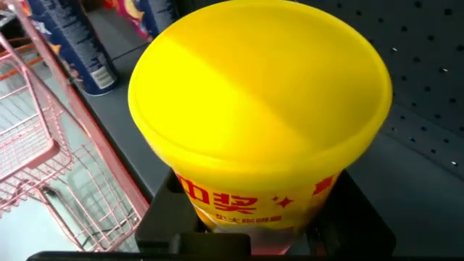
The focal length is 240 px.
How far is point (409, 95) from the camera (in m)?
0.28
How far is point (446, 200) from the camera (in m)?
0.26
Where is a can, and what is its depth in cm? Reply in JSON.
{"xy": [59, 17], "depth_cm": 30.0}
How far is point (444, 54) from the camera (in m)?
0.23
